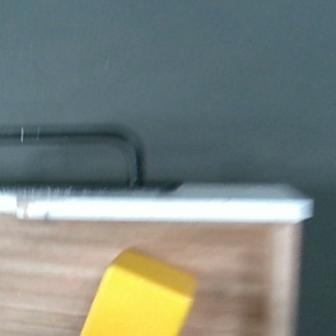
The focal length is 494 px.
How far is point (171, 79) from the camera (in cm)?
38.7
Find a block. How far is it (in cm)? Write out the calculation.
Pixel: (137, 310)
Edges: (97, 291), (181, 328)
Size in the image = sqrt((181 - 97)^2 + (328 - 291)^2) = 92 px
True size: about 4.9 cm
Depth = focal length * true size / size in the image = 494 * 4.9 / 92 = 26.3 cm
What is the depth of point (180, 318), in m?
0.26
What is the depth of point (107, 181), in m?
0.41
